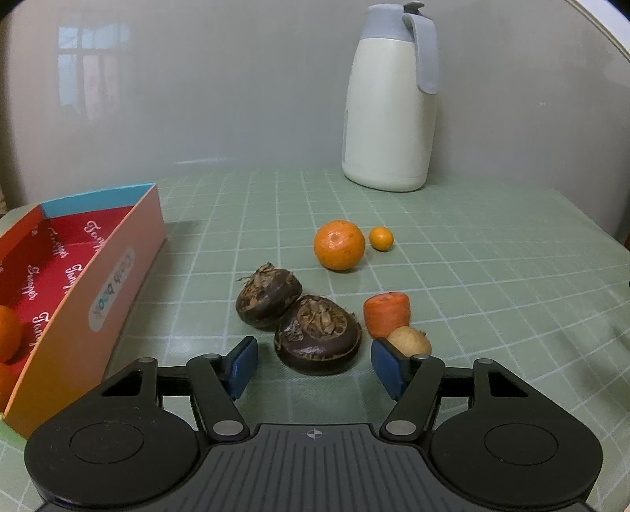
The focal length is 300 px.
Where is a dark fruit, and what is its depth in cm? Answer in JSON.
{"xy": [318, 336], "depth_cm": 14.6}
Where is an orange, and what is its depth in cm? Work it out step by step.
Position in the image: (340, 242)
Edge pixels: (316, 257), (362, 234)
Size in the image = √((362 − 316)² + (257 − 234)²) = 51 px
Actual size ≈ 3.9 cm
Depth = focal length × actual size ÷ size in the image = 300 × 3.9 ÷ 51 = 22.9 cm
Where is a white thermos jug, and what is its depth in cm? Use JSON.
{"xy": [394, 75], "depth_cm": 29.0}
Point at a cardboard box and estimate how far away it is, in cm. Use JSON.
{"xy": [77, 258], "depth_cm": 22.9}
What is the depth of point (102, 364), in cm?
13.8
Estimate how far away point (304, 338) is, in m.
0.147
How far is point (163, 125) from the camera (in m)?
0.404
